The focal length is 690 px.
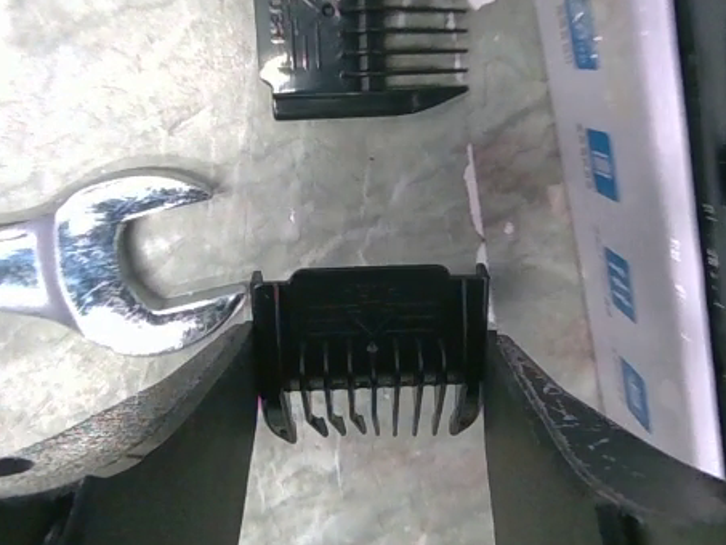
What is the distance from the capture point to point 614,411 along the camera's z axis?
0.636ft

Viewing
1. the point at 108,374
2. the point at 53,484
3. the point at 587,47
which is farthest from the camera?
the point at 108,374

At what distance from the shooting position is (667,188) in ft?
0.411

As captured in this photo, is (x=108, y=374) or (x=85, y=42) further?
(x=108, y=374)

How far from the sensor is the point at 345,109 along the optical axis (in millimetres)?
167

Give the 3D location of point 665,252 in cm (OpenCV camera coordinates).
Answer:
(5.9, -0.4, 13.2)

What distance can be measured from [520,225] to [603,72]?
0.191ft

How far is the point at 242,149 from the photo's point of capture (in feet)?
0.582

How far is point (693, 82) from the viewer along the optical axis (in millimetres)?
123

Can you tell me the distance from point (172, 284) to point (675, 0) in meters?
0.135

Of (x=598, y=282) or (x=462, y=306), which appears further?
(x=598, y=282)

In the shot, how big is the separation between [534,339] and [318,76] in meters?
0.095

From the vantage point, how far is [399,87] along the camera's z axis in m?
0.166

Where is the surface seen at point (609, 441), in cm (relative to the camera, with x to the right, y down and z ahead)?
(3.1, 2.1, 8.5)

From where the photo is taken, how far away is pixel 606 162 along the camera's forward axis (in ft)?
0.488

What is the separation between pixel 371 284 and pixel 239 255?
0.053 meters

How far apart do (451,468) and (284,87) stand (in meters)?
0.121

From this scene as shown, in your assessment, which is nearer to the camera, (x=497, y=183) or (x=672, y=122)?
(x=672, y=122)

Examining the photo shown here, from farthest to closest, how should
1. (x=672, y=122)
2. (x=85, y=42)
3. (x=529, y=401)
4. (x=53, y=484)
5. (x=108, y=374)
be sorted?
(x=108, y=374), (x=85, y=42), (x=672, y=122), (x=529, y=401), (x=53, y=484)

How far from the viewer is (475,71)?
0.574ft

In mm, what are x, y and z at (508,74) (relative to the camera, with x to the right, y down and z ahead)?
(38, -51, 176)

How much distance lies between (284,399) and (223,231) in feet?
0.189

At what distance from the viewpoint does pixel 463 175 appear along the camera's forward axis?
0.600 feet
